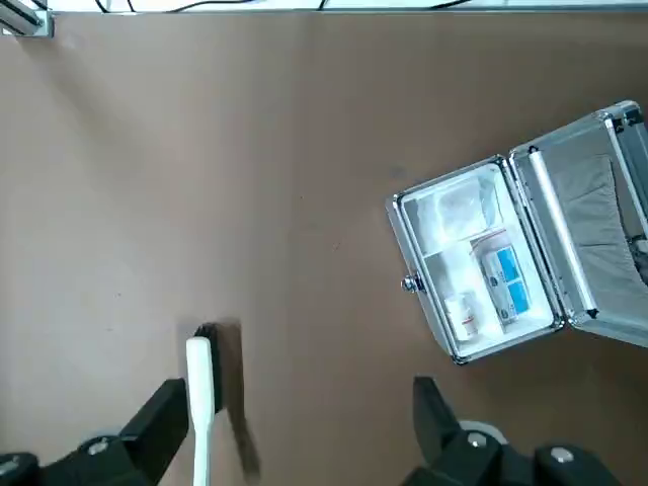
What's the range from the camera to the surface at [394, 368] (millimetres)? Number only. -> 653
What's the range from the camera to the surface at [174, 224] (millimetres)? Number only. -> 657
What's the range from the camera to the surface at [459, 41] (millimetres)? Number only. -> 627
